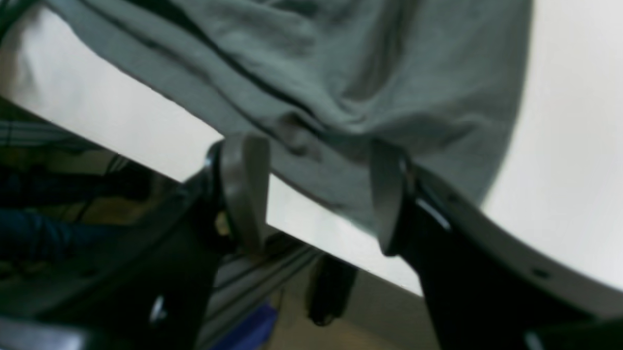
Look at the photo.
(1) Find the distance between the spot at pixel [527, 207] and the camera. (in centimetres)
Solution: approx. 14.2 cm
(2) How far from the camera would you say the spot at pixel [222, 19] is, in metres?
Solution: approx. 0.200 m
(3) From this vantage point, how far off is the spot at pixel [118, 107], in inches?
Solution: approx. 10.1 in
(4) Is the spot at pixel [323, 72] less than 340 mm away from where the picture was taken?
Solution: yes
